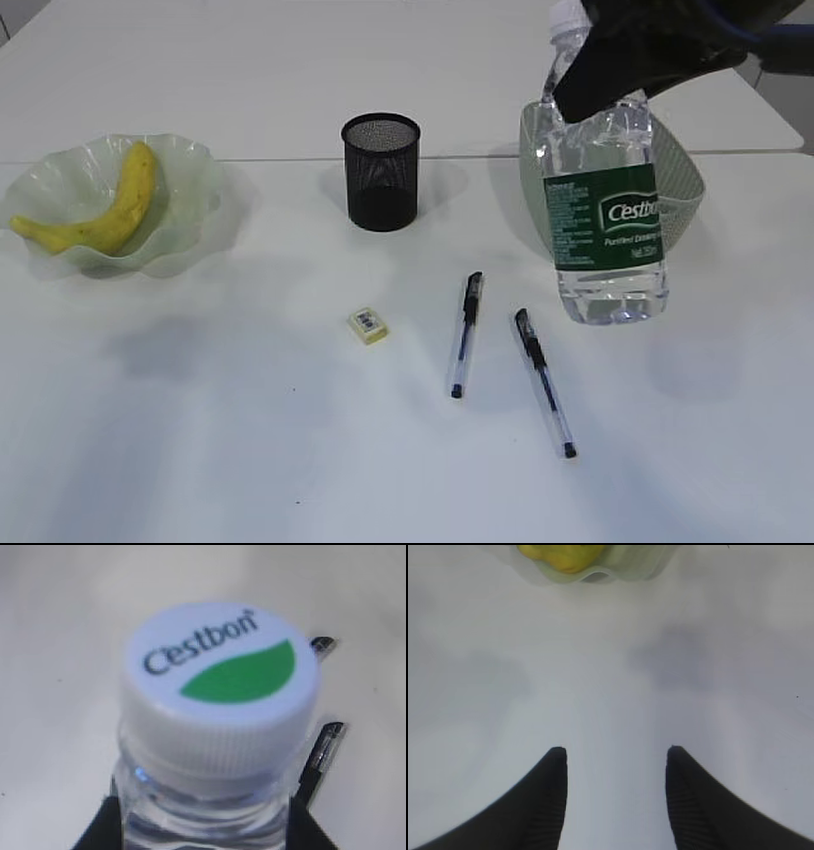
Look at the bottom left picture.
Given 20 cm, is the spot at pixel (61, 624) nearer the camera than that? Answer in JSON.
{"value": false}
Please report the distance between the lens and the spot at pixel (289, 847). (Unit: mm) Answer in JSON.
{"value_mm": 92}
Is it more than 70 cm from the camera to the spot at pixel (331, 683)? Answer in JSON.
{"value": false}
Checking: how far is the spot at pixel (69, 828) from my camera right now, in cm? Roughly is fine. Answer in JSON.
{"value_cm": 40}
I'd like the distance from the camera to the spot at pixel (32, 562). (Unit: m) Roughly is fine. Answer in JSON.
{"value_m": 0.46}
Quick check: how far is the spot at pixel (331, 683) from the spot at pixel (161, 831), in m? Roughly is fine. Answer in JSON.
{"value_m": 0.31}
